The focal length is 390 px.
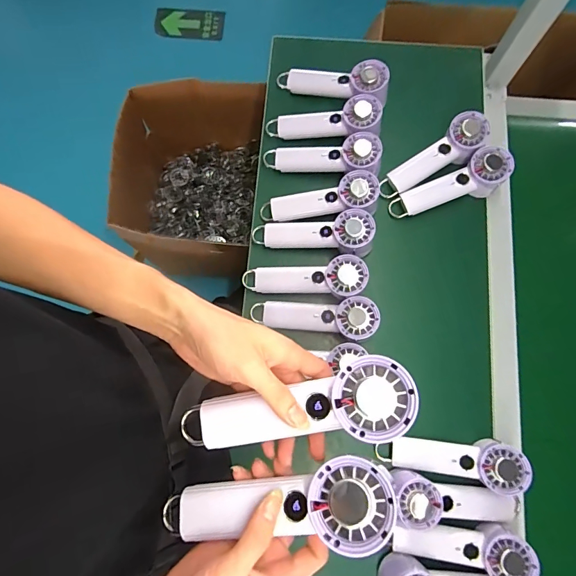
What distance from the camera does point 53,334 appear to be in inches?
10.75

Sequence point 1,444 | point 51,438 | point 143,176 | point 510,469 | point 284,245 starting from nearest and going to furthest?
point 1,444, point 51,438, point 510,469, point 284,245, point 143,176

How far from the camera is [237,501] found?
318mm

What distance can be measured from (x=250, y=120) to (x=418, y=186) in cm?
74.8

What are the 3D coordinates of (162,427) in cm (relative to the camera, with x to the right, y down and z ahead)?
(-12.0, 13.3, 37.2)

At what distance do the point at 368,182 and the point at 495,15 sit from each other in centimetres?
87.8

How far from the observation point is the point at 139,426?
12.81 inches

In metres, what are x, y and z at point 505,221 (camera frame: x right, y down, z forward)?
(0.377, -0.116, 0.676)

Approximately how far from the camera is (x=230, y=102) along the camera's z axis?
3.703ft

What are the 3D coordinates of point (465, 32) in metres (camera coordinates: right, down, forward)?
(0.513, -0.740, 1.128)

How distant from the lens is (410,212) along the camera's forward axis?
0.66 m

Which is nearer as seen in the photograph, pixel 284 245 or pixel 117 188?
pixel 284 245

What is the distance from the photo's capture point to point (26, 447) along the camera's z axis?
0.735 feet

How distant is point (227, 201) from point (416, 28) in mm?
795

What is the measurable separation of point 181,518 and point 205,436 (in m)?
0.07

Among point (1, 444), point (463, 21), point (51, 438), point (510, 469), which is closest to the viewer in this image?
point (1, 444)

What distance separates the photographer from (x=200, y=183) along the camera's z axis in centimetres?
140.4

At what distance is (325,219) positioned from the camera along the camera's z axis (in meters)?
0.64

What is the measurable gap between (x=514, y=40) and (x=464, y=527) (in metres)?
0.75

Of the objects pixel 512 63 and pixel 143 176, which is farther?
pixel 143 176

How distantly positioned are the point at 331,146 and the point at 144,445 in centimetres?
54.3

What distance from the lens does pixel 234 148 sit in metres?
1.39

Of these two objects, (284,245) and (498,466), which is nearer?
(498,466)
